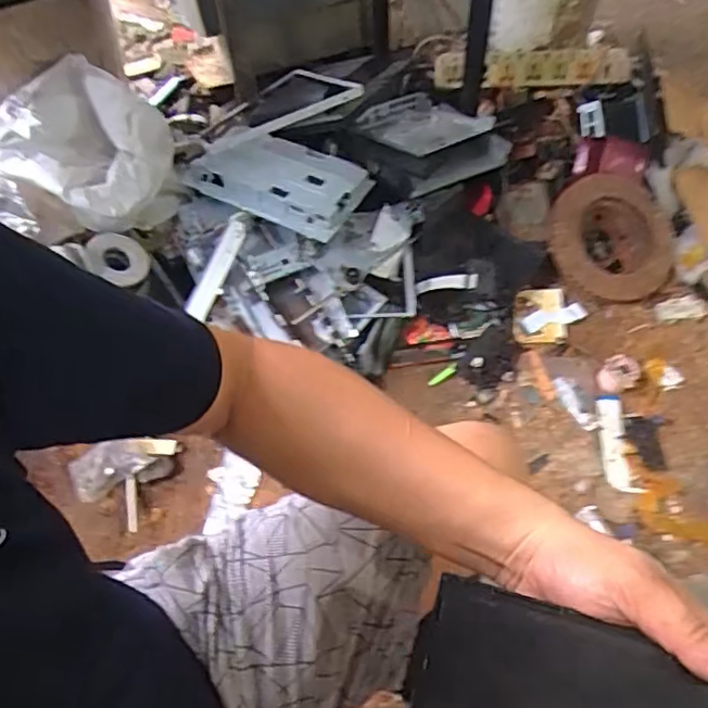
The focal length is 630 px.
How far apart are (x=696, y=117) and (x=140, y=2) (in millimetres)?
1713

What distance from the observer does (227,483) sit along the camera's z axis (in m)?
1.05

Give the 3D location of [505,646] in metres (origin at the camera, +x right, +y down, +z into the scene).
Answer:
(0.074, 0.143, 0.308)

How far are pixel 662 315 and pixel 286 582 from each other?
985 mm

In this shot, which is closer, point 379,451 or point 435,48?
point 379,451

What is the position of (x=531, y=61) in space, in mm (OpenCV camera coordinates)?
(380, -626, 1350)

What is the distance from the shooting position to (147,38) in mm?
1983

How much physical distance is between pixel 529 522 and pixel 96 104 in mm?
1165

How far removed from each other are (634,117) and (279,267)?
83.2cm

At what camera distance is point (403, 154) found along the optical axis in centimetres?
119.6

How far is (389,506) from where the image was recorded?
0.39 metres

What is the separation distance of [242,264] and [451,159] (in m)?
0.44

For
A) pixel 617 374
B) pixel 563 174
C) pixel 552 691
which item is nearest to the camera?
pixel 552 691

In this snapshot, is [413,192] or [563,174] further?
[563,174]

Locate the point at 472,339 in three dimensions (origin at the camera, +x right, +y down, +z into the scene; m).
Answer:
(0.223, -0.028, 1.186)

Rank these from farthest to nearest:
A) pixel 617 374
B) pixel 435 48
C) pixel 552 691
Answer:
pixel 435 48, pixel 617 374, pixel 552 691

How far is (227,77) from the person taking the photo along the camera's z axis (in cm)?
166.3

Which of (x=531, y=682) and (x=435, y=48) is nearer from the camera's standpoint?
(x=531, y=682)

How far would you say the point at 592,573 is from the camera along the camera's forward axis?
1.011ft

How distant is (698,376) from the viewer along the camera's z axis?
3.681ft

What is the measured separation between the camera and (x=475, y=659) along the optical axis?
310 millimetres

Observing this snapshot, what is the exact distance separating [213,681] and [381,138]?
103.1cm

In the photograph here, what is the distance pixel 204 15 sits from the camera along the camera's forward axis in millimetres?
1415
